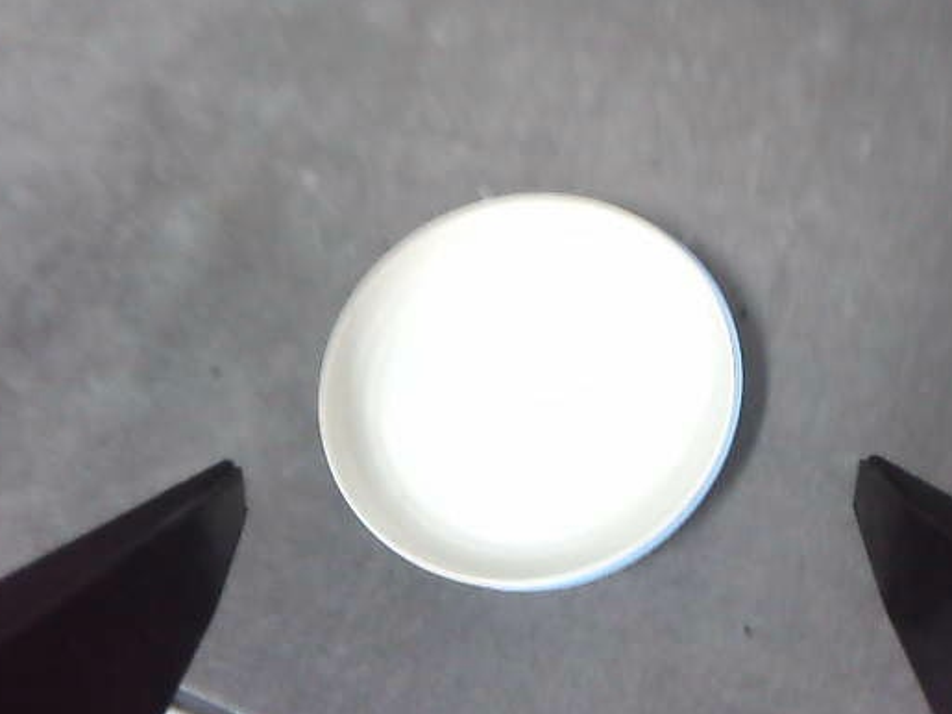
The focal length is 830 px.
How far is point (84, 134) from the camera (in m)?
0.61
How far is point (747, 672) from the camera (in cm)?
35.1
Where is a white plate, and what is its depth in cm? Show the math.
Pixel: (531, 376)
Edge pixels: (320, 392), (740, 392)
Span in the image = 740 - 320 = 420 px
Real span: about 21.2 cm
Distance from the camera = focal length * real span / span in the image = 830 * 21.2 / 420 = 41.9 cm
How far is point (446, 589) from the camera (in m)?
0.40
